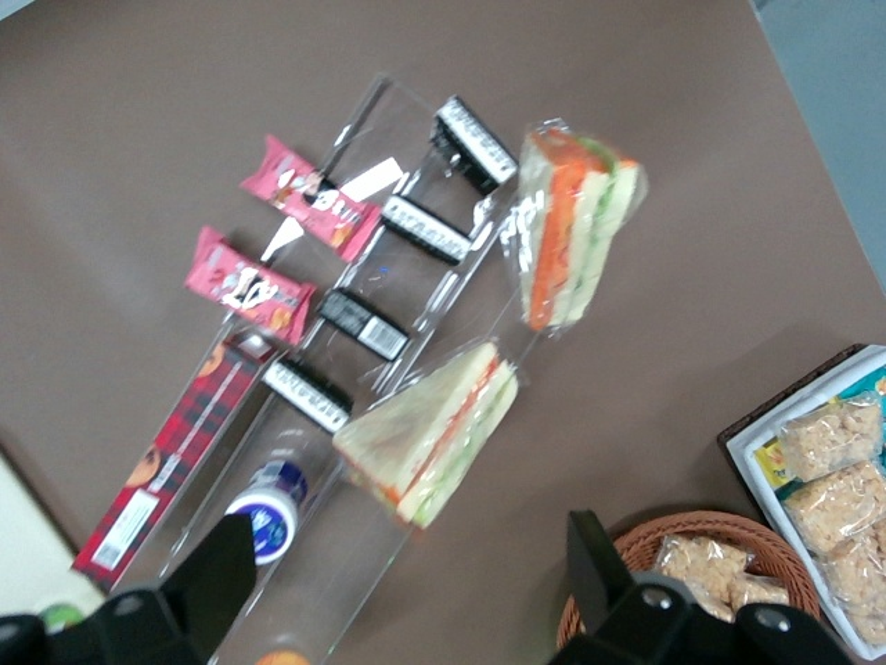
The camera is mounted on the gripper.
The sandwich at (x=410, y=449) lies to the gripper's left.
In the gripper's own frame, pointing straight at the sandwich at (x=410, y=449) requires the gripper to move down.
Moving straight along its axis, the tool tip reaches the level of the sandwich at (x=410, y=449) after 17.3 cm.
